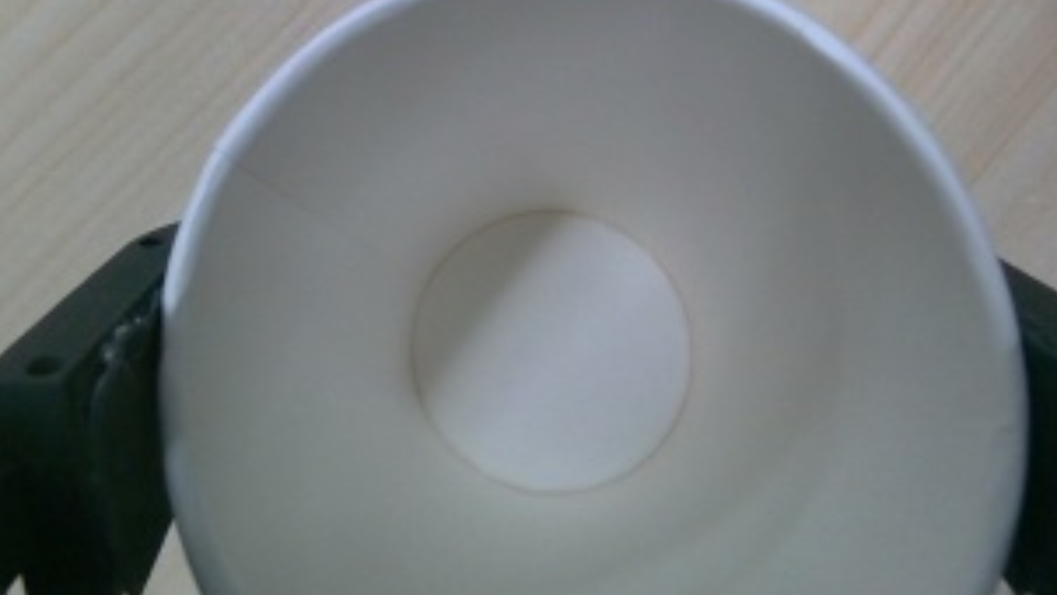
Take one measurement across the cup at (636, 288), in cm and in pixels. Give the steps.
Real size ≈ 7.3 cm
Opposite edges: (166, 288), (1002, 288)
Size in pixels = 1002 - 166 = 836 px
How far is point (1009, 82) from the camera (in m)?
0.160
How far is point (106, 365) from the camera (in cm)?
6.4
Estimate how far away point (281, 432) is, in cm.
8.4
